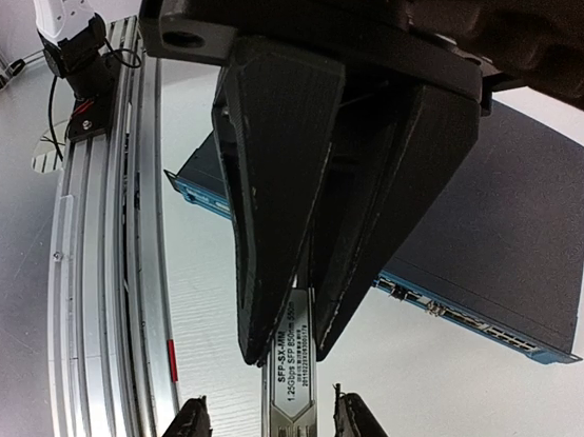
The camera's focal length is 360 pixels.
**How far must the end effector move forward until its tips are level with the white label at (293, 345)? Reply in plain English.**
Looking down the gripper's axis, the fingertips are behind the white label at (293, 345) by 0.009 metres.

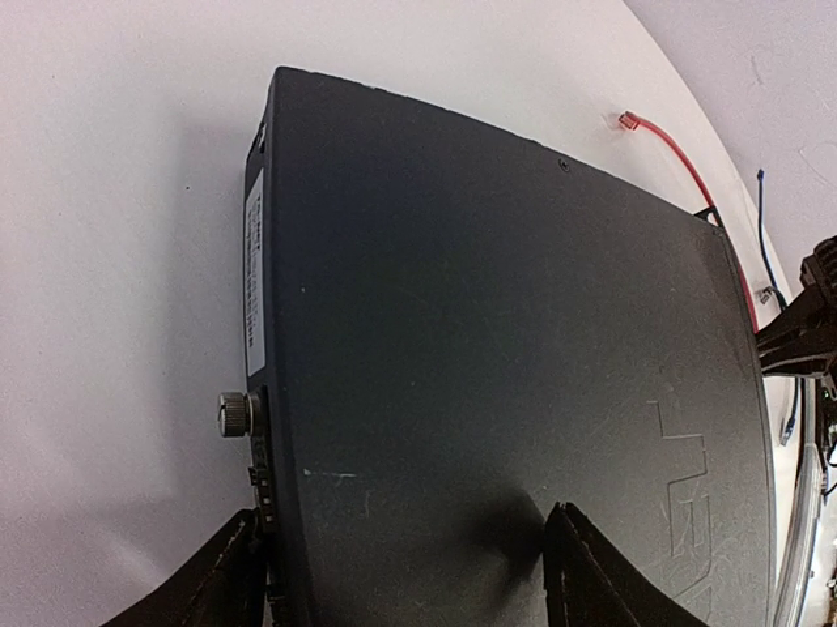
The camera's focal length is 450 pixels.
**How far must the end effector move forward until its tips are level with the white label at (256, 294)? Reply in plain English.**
Looking down the gripper's axis, the fingertips are behind the white label at (256, 294) by 0.025 metres.

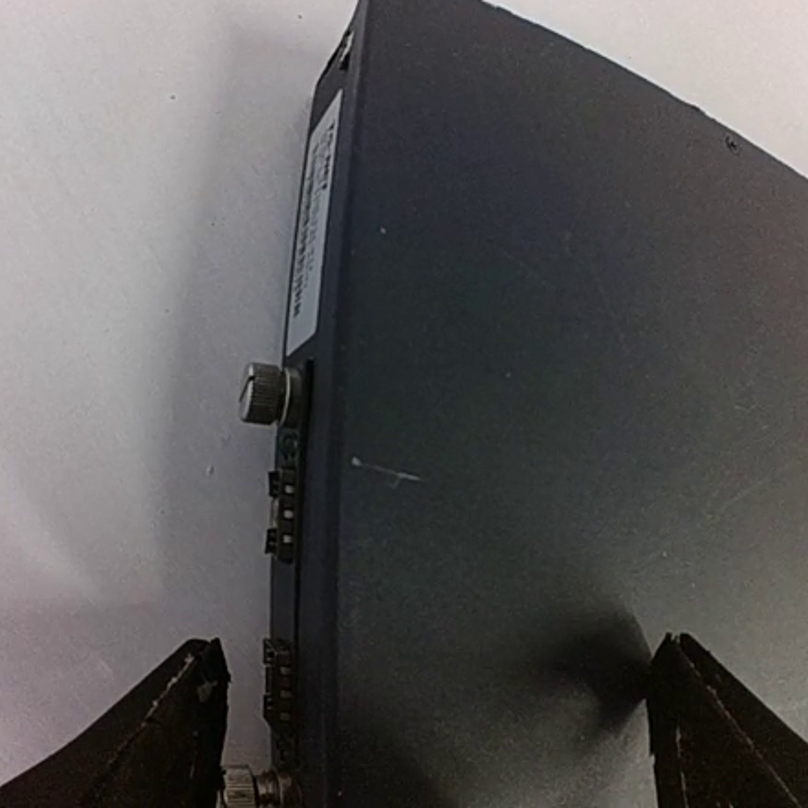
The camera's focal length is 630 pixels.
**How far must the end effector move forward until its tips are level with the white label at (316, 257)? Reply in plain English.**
Looking down the gripper's axis, the fingertips are behind the white label at (316, 257) by 0.031 metres.

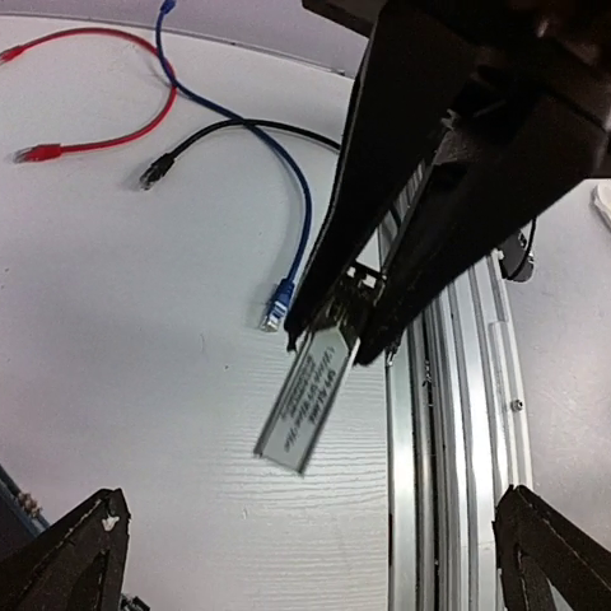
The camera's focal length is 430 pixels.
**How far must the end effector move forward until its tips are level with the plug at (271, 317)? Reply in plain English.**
Looking down the gripper's axis, the fingertips are behind the plug at (271, 317) by 0.230 metres.

